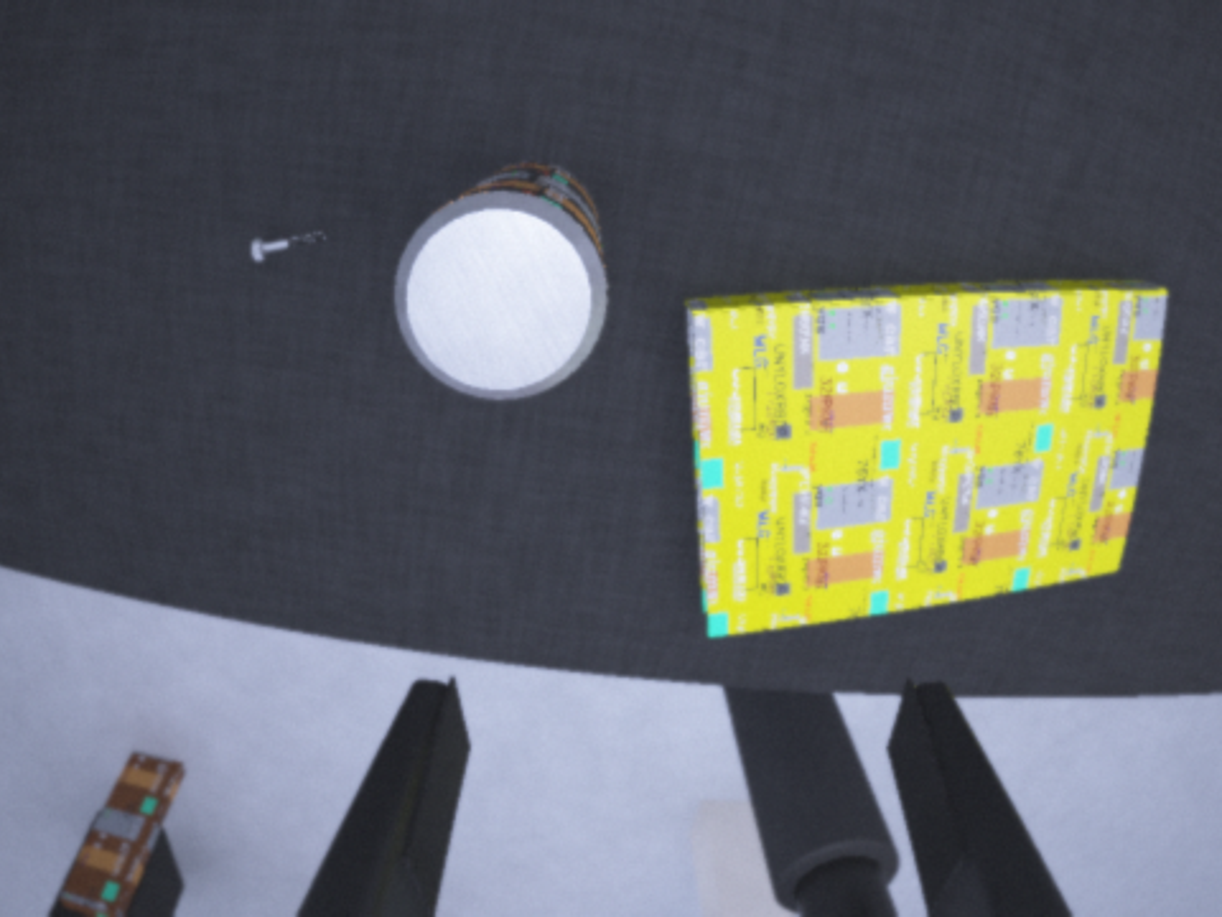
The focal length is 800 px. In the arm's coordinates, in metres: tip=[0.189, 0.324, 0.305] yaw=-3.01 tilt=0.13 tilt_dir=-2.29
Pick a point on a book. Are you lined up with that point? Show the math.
Book: pixel (915, 441)
Where the gripper would land: (616, 330)
Error right in the image ≈ 0.129 m
Error up in the image ≈ -0.045 m
Image right, in the arm's axes = (cos(yaw), sin(yaw)) = (cos(-3.01), sin(-3.01)) = (-0.991, -0.131)
Image up, in the arm's axes = (-sin(yaw), cos(yaw)) = (0.131, -0.991)
Move = error right * image right + error up * image up = 0.129 * (-0.991, -0.131) + (-0.045) * (0.131, -0.991) = (-0.134, 0.028) m
New position = tip + move = (0.189, 0.324) + (-0.134, 0.028) = (0.055, 0.352) m
Length of the move = sqrt((-0.134)^2 + 0.028^2) = 0.137 m
Lined up (within 0.02 m)? 0.137 >= 0.02, so no
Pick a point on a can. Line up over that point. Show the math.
Can: pixel (505, 284)
Where the gripper would land: (616, 330)
Error right in the image ≈ -0.032 m
Error up in the image ≈ 0.050 m
Image right, in the arm's axes = (cos(yaw), sin(yaw)) = (cos(-3.01), sin(-3.01)) = (-0.991, -0.131)
Image up, in the arm's axes = (-sin(yaw), cos(yaw)) = (0.131, -0.991)
Move = error right * image right + error up * image up = -0.032 * (-0.991, -0.131) + 0.050 * (0.131, -0.991) = (0.038, -0.045) m
New position = tip + move = (0.189, 0.324) + (0.038, -0.045) = (0.227, 0.279) m
Length of the move = sqrt(0.038^2 + (-0.045)^2) = 0.059 m
Already lined up (within 0.02 m)? 0.059 >= 0.02, so no
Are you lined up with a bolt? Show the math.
Bolt: pixel (268, 248)
Where the gripper would land: (616, 330)
Error right in the image ≈ -0.144 m
Error up in the image ≈ 0.044 m
Image right, in the arm's axes = (cos(yaw), sin(yaw)) = (cos(-3.01), sin(-3.01)) = (-0.991, -0.131)
Image up, in the arm's axes = (-sin(yaw), cos(yaw)) = (0.131, -0.991)
Move = error right * image right + error up * image up = -0.144 * (-0.991, -0.131) + 0.044 * (0.131, -0.991) = (0.148, -0.025) m
New position = tip + move = (0.189, 0.324) + (0.148, -0.025) = (0.337, 0.299) m
Length of the move = sqrt(0.148^2 + (-0.025)^2) = 0.150 m
Lined up (within 0.02 m)? 0.150 >= 0.02, so no
